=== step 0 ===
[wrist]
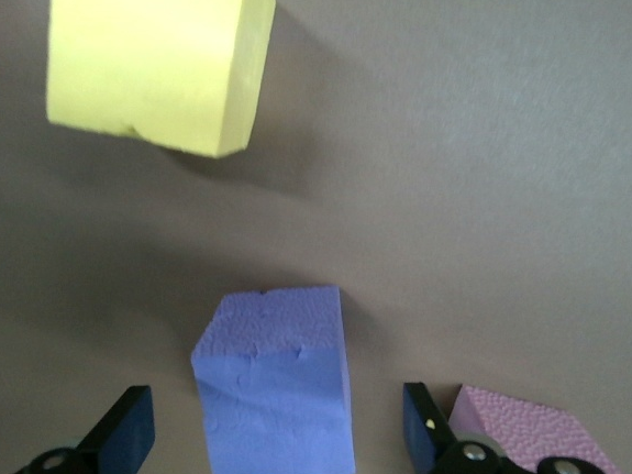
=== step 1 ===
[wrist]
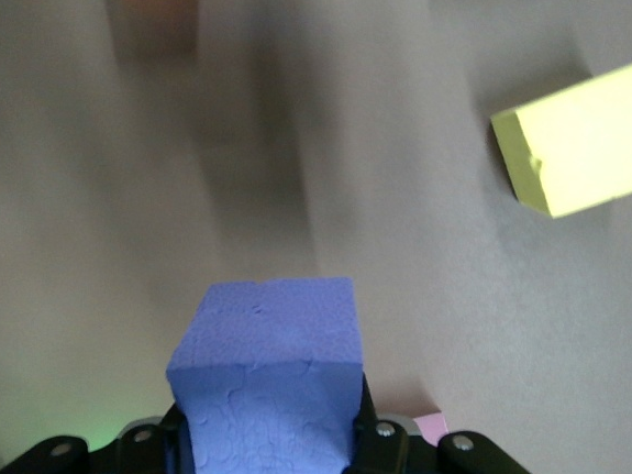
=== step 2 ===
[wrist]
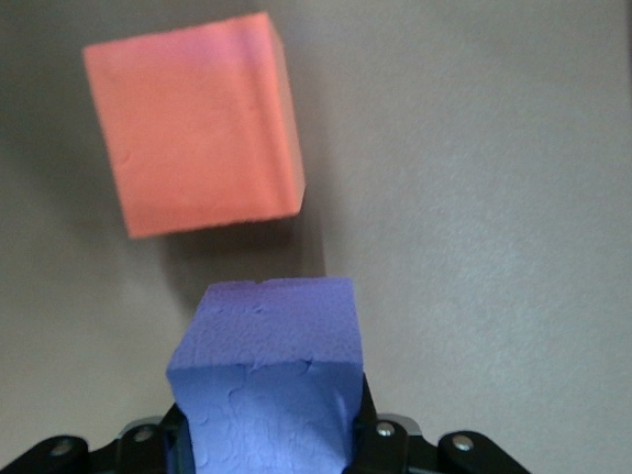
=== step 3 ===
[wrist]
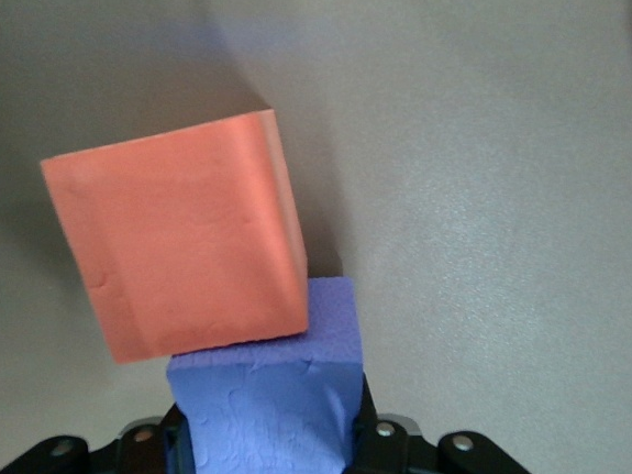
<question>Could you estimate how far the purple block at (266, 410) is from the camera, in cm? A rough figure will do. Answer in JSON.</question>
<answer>{"estimate_cm": 11}</answer>
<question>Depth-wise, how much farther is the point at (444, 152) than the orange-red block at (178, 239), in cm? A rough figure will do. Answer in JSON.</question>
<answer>{"estimate_cm": 5}</answer>
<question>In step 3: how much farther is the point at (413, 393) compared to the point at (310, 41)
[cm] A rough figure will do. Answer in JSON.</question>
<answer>{"estimate_cm": 4}</answer>
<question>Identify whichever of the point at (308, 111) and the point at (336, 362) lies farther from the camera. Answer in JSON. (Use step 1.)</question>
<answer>{"estimate": "point at (308, 111)"}</answer>
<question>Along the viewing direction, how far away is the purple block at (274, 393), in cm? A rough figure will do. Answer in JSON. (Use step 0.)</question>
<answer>{"estimate_cm": 15}</answer>
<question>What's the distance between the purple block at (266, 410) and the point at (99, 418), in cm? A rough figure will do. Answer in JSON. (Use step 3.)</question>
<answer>{"estimate_cm": 13}</answer>
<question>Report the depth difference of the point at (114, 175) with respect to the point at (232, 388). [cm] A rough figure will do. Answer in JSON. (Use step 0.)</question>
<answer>{"estimate_cm": 5}</answer>
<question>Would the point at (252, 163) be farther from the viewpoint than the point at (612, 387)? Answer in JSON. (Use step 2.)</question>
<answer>{"estimate": false}</answer>
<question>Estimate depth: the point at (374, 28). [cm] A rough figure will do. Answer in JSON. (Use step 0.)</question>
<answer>{"estimate_cm": 18}</answer>
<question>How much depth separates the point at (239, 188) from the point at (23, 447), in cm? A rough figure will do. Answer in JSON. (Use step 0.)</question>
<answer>{"estimate_cm": 4}</answer>
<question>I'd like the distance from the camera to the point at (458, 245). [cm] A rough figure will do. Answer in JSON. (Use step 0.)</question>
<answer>{"estimate_cm": 20}</answer>
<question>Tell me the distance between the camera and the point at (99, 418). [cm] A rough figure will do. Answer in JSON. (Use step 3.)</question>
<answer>{"estimate_cm": 20}</answer>
